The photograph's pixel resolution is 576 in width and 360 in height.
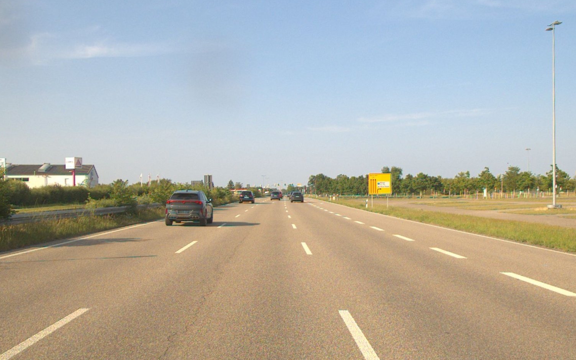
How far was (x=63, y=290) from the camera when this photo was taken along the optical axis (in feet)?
32.3

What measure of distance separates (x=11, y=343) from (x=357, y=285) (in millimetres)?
5765

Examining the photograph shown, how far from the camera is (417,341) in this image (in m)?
6.49

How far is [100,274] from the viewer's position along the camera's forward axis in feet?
38.4

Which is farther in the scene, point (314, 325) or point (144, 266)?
point (144, 266)

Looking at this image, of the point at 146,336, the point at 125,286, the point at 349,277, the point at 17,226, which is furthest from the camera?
the point at 17,226

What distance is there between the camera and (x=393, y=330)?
23.0ft

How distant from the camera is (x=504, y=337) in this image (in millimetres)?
6720

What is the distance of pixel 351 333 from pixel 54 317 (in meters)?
3.70

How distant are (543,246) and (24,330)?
1655cm

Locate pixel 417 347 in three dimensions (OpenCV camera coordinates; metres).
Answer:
(1.32, 1.63, 6.24)

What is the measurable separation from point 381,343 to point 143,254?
10.4m

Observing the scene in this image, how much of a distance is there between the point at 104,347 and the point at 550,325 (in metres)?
5.10

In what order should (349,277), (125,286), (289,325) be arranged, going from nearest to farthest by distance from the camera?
(289,325), (125,286), (349,277)

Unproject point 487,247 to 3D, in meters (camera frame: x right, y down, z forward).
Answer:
(6.08, 1.96, 18.66)

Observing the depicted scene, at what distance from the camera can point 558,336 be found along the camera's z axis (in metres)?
6.77

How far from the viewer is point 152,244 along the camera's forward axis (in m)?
18.5

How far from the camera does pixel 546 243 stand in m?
19.7

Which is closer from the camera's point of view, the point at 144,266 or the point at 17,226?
the point at 144,266

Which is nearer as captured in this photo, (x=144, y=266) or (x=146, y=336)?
(x=146, y=336)

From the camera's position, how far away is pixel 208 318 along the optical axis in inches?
305

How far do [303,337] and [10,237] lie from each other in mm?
12614

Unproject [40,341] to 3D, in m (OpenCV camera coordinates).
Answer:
(-2.53, 1.58, 6.46)
